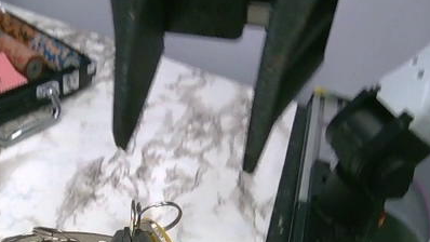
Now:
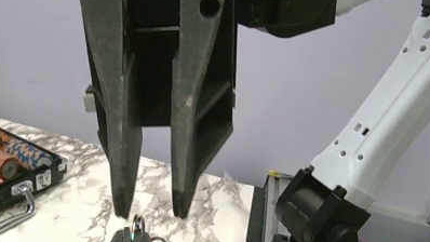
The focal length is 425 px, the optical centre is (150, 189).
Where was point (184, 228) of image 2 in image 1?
[218, 145]
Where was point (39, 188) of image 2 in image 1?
[66, 92]
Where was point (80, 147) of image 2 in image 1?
[111, 47]
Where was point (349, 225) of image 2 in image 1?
[407, 157]
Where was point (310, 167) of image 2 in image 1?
[376, 87]
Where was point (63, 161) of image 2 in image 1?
[92, 63]
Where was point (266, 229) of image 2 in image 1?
[306, 152]
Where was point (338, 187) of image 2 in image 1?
[404, 113]
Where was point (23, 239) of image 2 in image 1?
[48, 145]
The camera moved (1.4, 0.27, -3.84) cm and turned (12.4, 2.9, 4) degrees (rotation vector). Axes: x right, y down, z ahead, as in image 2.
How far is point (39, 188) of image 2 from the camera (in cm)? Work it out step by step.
Match in image 1: (66, 92)
Lens distortion: small
Without the rotation = (66, 92) rotated by (-12.4, -2.9, -4) degrees = (42, 192)
Disparity in y = 192 - 188 = 4 px, too small to triangulate
Estimated depth ≈ 60.9 cm
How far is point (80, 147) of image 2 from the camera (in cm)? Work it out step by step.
Match in image 1: (111, 47)
Lens distortion: small
Without the rotation = (111, 47) rotated by (-12.4, -2.9, -4) degrees = (85, 147)
Disparity in x = 85 - 80 = 5 px, too small to triangulate
Estimated depth ≈ 77.9 cm
